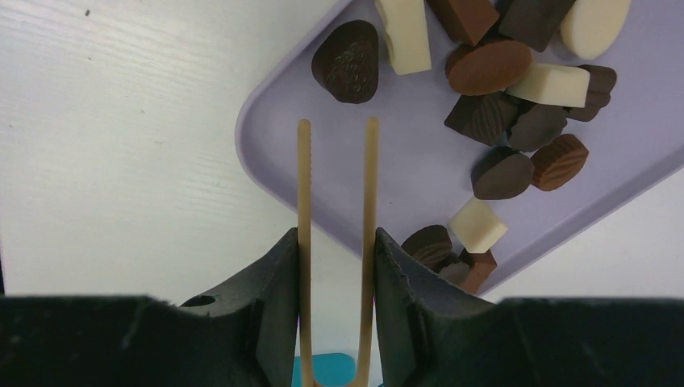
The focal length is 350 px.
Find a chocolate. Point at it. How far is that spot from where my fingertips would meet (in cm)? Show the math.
Where the fingertips would meet: at (336, 234), depth ≈ 15.0 cm
Chocolate: at (347, 60), depth ≈ 14.3 cm
Forward = object depth - fingertip depth = 14.3 - 15.0 = -0.7 cm
Right of the fingertips ≈ 0.4 cm
Down from the fingertips ≈ -7.2 cm
Distance = √(forward² + right² + down²) = √((-0.7)² + 0.4² + (-7.2)²) = 7.2 cm
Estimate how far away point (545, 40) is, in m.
0.151
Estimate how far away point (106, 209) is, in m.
0.181
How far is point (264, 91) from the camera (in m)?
0.158
